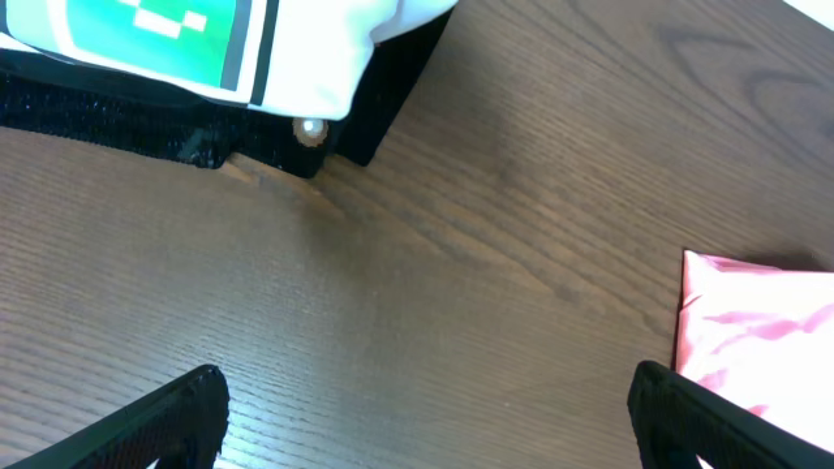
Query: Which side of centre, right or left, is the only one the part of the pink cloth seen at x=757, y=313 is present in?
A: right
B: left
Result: A: right
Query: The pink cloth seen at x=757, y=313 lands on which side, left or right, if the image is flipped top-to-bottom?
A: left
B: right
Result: B: right
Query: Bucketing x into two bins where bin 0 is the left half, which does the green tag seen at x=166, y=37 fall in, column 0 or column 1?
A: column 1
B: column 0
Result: B: column 0
